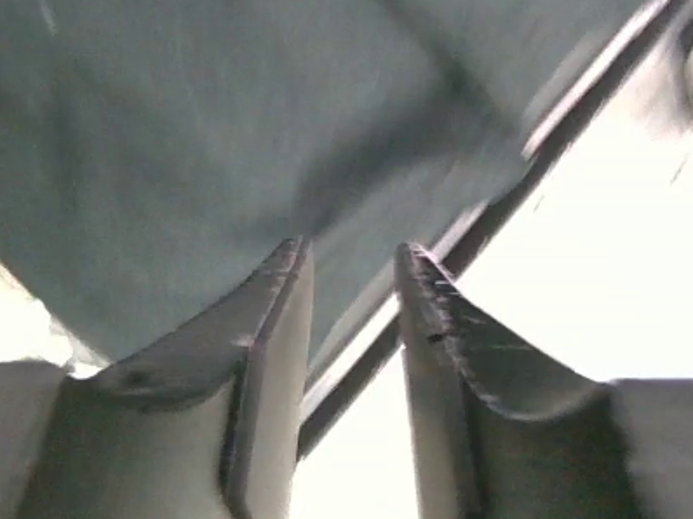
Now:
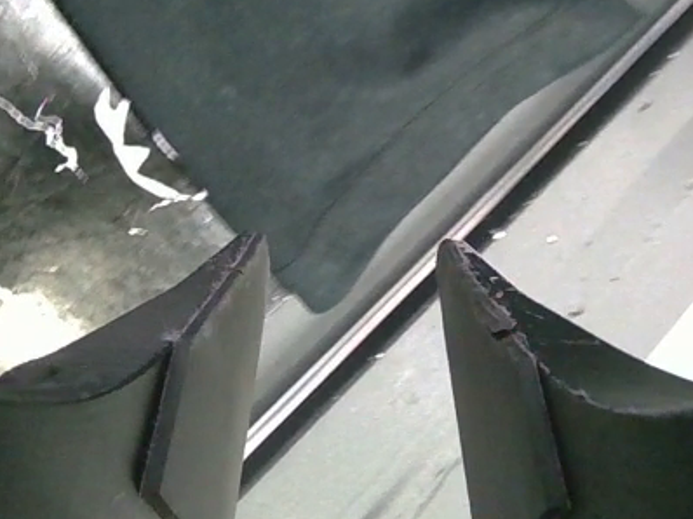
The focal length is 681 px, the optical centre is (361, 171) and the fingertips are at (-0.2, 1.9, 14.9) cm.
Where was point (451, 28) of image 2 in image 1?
[355, 191]
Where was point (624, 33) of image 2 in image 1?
[514, 172]
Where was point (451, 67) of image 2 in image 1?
[355, 225]
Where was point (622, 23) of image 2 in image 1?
[512, 165]
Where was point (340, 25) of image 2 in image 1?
[249, 206]
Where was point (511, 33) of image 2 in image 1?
[410, 190]
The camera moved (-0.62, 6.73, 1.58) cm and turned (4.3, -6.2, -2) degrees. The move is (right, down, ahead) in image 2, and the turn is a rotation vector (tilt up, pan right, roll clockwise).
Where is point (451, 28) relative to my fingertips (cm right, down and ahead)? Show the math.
In image 1: (355, 191)
Lens distortion: small
Corrected for the turn = (355, 191) rotated by (-4.3, 6.2, 2) degrees = (427, 244)
Parallax in y = 244 - 28 = 216 px
Pixels from centre = 244 - 171 = 73 px
Depth = (focal length * move down - pixels from centre * move ahead) / parallax = (681 * 6.73 - 73 * 1.58) / 216 = (4583.13 - 115.34) / 216 = 4467.79 / 216 = 20.7 cm
Right of the camera = (x - centre x) * depth / focal length = (451 - 361) * 20.7 / 681 = 2.7 cm
Down from the camera = (y - centre y) * depth / focal length = (28 - 171) * 20.7 / 681 = -4.3 cm
Offset = (right, down, depth) - fingertips = (2.7, -4.3, 20.7) - (-0.2, 1.9, 14.9) = (2.9, -6.2, 5.8) cm
Between the fingers? no
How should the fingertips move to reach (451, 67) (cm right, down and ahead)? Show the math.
In image 1: (355, 225)
Lens distortion: small
Corrected for the turn = (355, 225) rotated by (-4.3, 6.2, 2) degrees = (426, 278)
Parallax in y = 278 - 67 = 211 px
Pixels from centre = 278 - 171 = 107 px
Depth = (focal length * move down - pixels from centre * move ahead) / parallax = (681 * 6.73 - 107 * 1.58) / 211 = (4583.13 - 169.06) / 211 = 4414.07 / 211 = 20.9 cm
Right of the camera = (x - centre x) * depth / focal length = (451 - 361) * 20.9 / 681 = 2.8 cm
Down from the camera = (y - centre y) * depth / focal length = (67 - 171) * 20.9 / 681 = -3.2 cm
Offset = (right, down, depth) - fingertips = (2.8, -3.2, 20.9) - (-0.2, 1.9, 14.9) = (3.0, -5.1, 6.0) cm
Between the fingers? no
